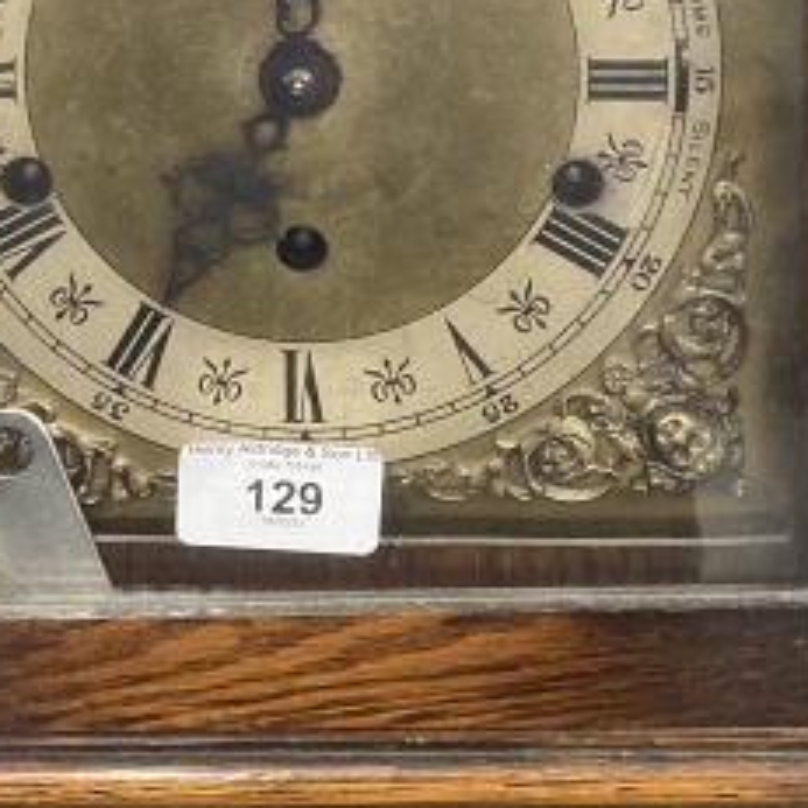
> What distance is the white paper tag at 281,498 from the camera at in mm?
646 millimetres.
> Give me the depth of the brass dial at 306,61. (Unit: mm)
634 millimetres.
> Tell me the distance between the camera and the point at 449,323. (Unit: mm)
644 millimetres.
